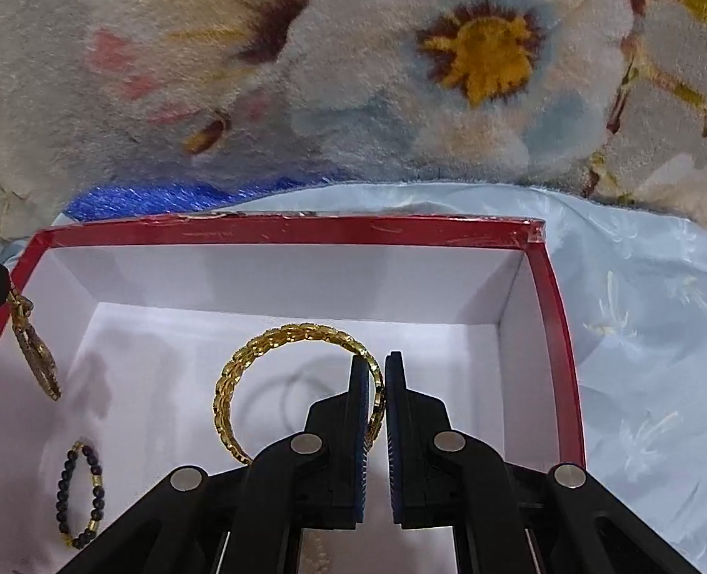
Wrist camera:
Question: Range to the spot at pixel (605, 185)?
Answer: 250 mm

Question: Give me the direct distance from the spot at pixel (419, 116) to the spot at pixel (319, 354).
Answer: 161 mm

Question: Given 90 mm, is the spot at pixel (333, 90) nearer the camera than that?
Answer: nope

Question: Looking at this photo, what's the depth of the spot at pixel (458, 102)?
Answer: 210 mm

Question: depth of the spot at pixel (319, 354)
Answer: 233 mm

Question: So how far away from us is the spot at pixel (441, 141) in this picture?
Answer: 238 mm

